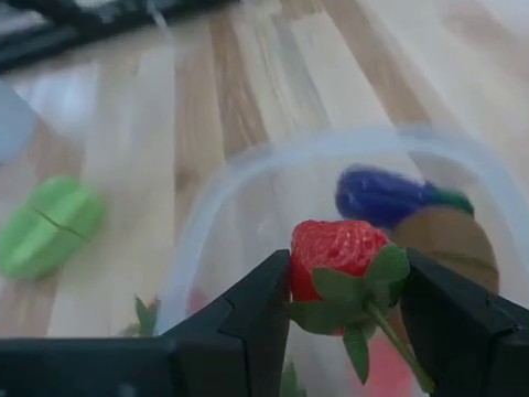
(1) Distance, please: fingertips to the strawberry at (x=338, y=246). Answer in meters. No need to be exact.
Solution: 0.02 meters from the fingertips.
